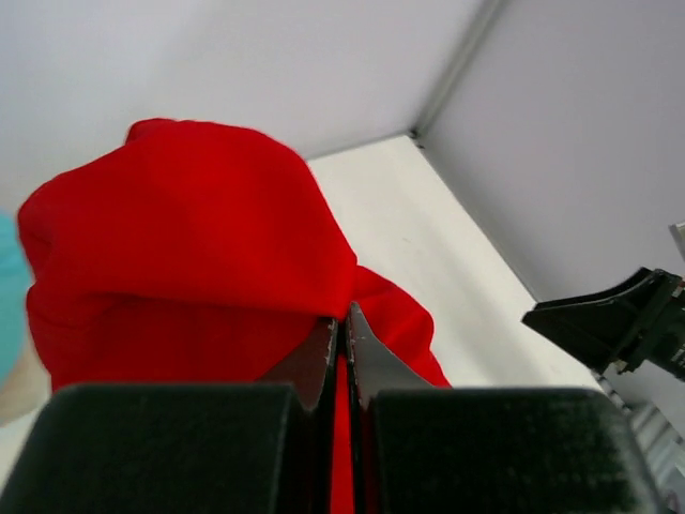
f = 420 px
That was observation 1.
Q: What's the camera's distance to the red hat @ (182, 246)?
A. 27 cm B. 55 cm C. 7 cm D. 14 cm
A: D
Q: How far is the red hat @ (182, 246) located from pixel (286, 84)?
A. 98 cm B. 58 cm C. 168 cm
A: B
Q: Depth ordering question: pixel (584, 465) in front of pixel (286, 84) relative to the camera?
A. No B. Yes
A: B
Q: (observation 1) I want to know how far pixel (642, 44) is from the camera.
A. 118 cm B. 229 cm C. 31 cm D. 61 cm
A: D
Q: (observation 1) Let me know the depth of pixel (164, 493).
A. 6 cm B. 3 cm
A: B
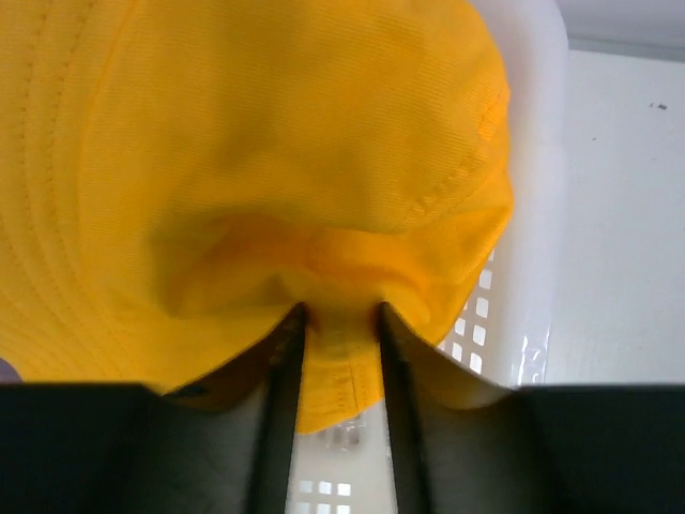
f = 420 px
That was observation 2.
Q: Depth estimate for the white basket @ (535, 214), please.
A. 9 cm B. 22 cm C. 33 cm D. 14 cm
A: D
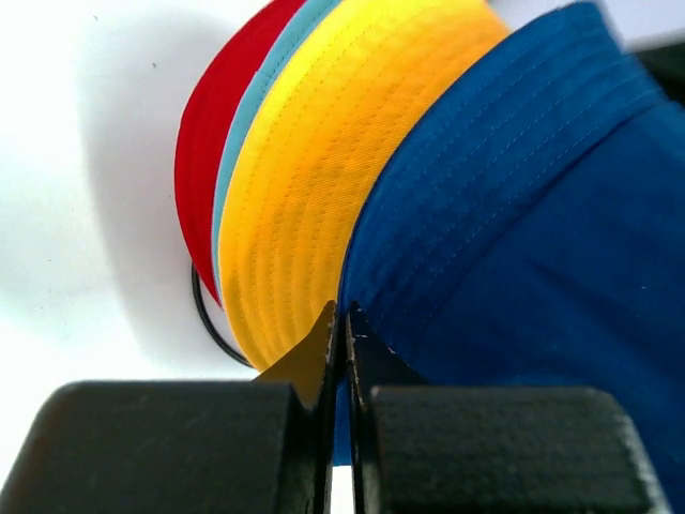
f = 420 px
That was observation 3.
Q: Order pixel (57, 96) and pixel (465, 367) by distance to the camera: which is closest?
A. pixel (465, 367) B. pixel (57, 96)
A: A
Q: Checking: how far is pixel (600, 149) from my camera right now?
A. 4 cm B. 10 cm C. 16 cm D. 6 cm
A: C
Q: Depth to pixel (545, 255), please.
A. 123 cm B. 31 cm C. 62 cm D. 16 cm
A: D
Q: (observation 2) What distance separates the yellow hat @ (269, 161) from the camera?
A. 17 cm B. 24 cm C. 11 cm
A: C
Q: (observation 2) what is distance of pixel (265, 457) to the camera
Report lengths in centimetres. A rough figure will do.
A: 7 cm
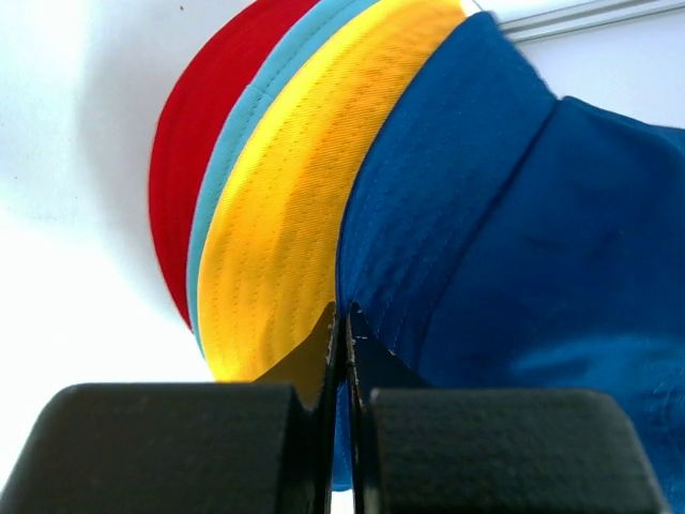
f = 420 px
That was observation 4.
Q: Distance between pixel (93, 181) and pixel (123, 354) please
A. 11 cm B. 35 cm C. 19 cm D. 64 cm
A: A
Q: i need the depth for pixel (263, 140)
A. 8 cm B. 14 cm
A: B
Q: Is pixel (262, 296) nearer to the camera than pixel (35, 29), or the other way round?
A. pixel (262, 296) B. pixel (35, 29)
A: A
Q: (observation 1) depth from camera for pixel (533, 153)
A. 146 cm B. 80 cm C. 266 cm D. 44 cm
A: B
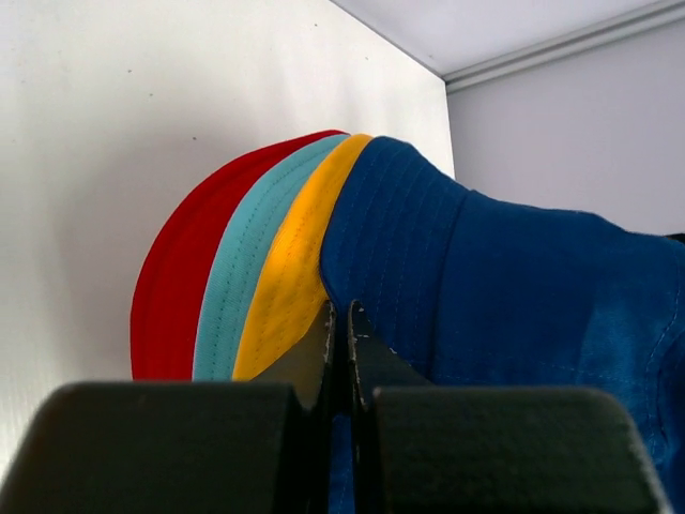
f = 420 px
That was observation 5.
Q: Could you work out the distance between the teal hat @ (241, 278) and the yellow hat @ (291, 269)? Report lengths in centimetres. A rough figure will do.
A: 2 cm
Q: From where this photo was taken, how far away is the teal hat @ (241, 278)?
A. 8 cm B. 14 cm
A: B
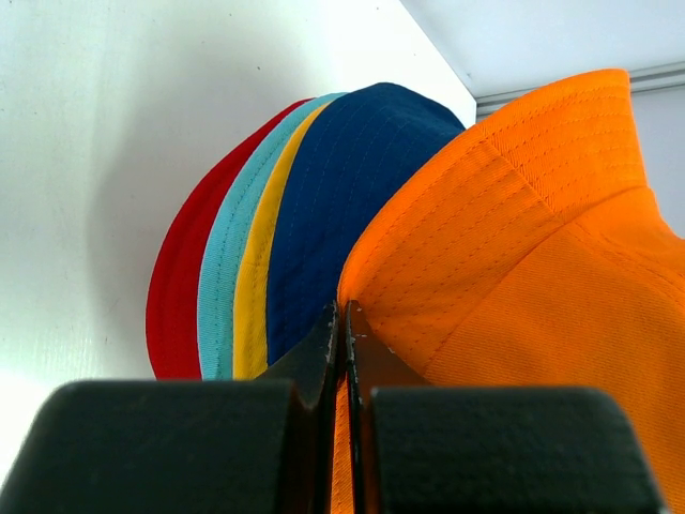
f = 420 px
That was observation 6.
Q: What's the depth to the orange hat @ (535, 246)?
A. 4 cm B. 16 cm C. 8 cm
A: B
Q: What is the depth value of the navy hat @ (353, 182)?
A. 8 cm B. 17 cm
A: B
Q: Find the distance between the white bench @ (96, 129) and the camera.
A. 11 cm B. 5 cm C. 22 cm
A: C
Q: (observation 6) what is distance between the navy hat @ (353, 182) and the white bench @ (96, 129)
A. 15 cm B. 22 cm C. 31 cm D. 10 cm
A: A
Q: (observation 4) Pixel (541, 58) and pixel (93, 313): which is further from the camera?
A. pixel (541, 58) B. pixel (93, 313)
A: A
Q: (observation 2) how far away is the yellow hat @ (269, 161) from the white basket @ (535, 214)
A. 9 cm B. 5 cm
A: A
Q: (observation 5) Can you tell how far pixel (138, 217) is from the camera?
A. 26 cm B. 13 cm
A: A
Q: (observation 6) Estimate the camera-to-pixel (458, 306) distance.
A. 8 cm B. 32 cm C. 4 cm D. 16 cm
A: D
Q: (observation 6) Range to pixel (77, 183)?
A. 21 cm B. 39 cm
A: A
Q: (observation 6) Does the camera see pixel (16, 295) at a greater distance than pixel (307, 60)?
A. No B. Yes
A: A
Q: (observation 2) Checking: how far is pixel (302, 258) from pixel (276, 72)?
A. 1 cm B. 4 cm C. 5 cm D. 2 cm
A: C
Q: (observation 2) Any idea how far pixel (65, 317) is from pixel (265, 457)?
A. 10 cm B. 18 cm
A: A
